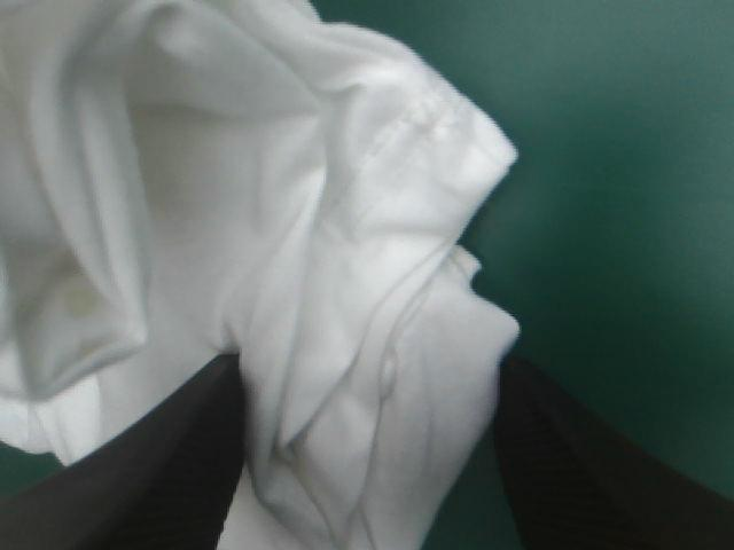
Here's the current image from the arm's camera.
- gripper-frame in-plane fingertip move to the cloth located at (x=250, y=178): 26 millimetres to the left / 45 millimetres up.
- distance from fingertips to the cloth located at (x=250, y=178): 54 millimetres.
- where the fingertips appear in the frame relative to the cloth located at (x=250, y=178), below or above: Below.
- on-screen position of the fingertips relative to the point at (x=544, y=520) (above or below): Above.
